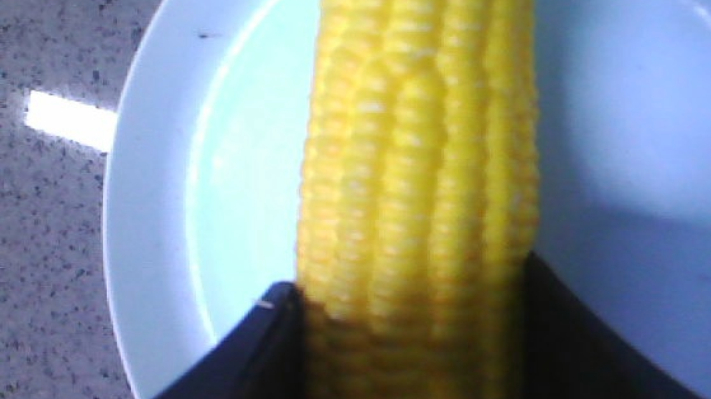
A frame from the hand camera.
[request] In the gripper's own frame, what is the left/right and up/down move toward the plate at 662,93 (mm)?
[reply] Right: 51 millimeters / up: 36 millimeters
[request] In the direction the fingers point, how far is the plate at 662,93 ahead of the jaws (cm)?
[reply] 3 centimeters
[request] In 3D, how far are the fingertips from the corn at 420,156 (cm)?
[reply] 3 centimeters
